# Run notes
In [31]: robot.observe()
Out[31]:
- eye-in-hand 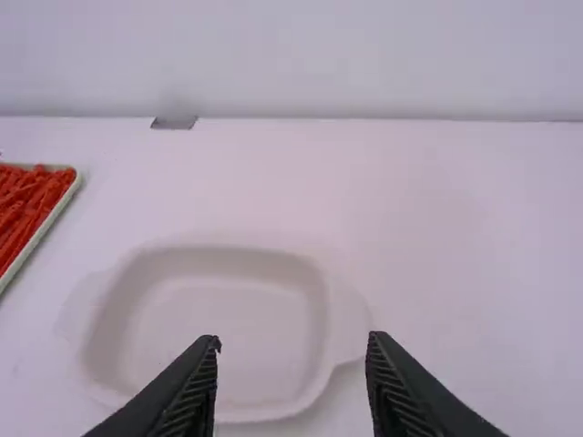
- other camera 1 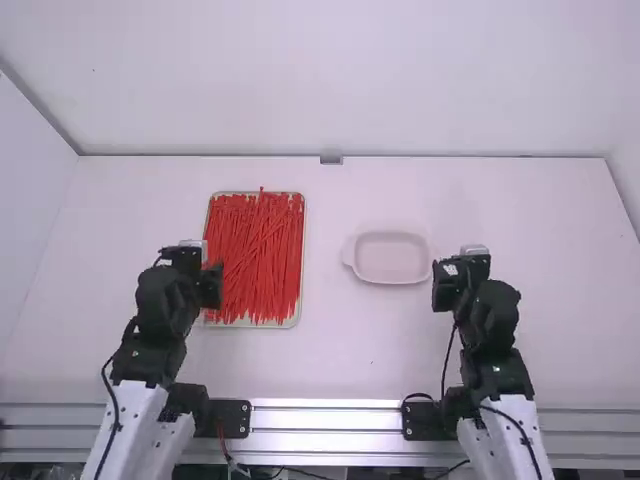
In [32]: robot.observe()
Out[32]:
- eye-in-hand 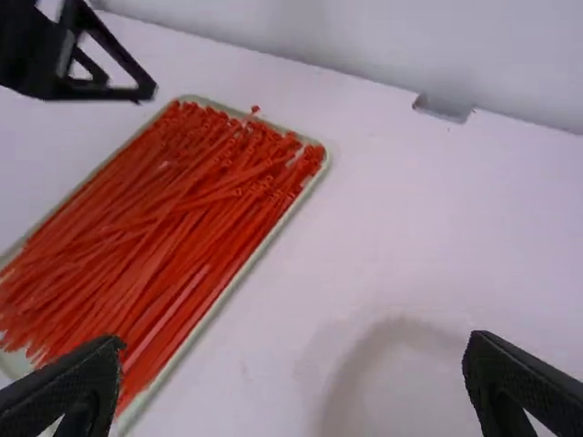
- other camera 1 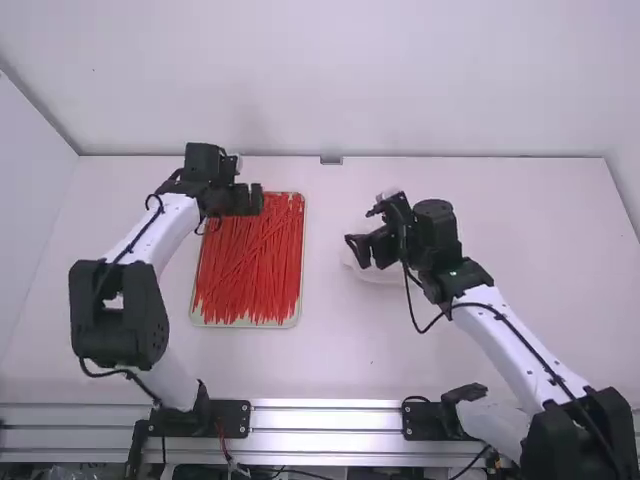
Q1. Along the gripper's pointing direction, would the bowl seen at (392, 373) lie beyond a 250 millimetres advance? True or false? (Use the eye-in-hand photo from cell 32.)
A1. False

